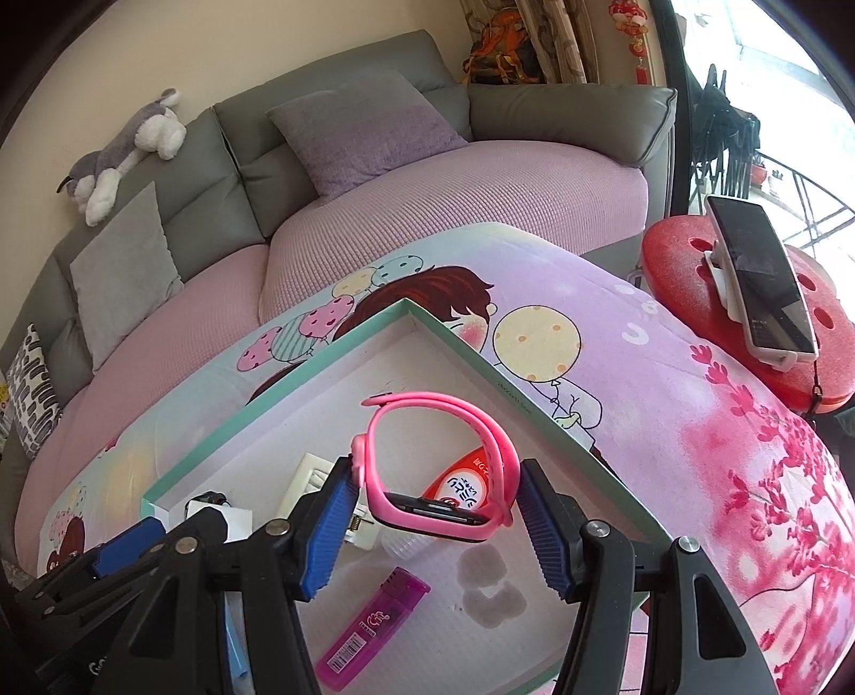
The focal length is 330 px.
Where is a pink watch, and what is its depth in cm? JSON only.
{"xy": [432, 517], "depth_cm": 10.0}
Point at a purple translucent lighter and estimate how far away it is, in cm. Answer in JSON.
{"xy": [390, 607], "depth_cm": 12.6}
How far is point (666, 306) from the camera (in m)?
0.223
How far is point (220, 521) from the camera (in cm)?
11.9
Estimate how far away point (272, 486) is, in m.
0.198
